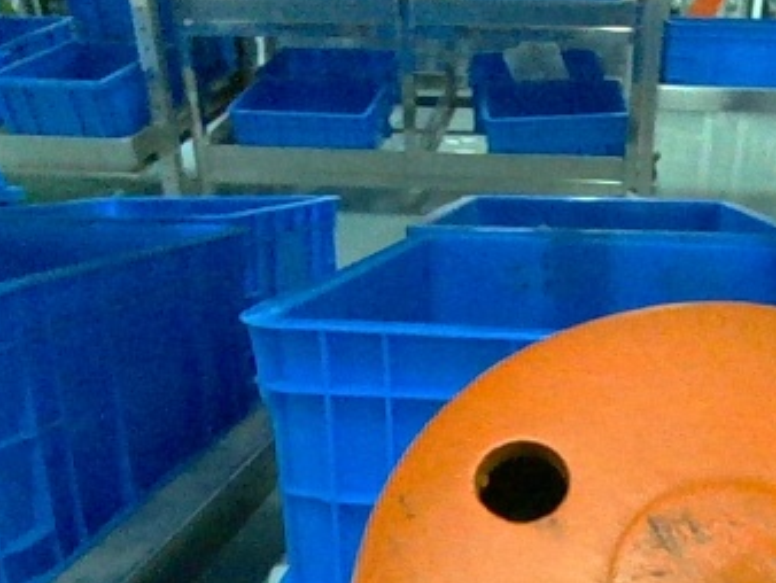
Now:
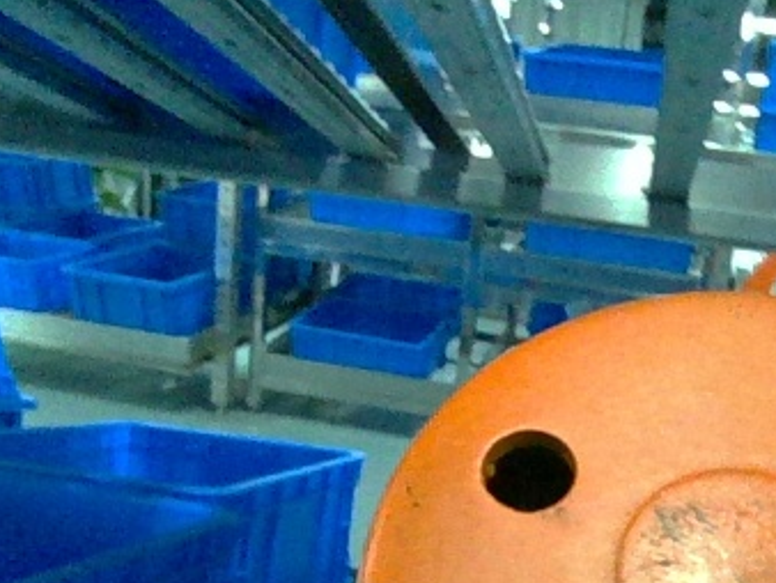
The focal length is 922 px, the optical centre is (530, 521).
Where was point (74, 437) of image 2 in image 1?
[69, 209]
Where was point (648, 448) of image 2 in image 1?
moved
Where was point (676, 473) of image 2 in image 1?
moved
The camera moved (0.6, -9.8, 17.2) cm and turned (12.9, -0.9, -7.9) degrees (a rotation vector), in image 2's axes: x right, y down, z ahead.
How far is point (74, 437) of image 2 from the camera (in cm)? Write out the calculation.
Match in image 1: (69, 209)
Lens distortion: small
Without the rotation = (69, 209) rotated by (-12.9, 0.9, 7.9) degrees = (142, 374)
Parallax in x = 142 − 74 = 68 px
Pixels from centre = 142 − 530 = -388 px
Depth = (focal length × move right − pixels from centre × move ahead) / parallax = (922 × 0.6 − (-388) × 17.2) / 68 = (553.2 − (-6673.6)) / 68 = 7226.8 / 68 = 106.3 cm
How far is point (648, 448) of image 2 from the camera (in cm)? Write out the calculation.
Match in image 1: it moved, so can't triangulate
Depth ≈ 6.5 cm
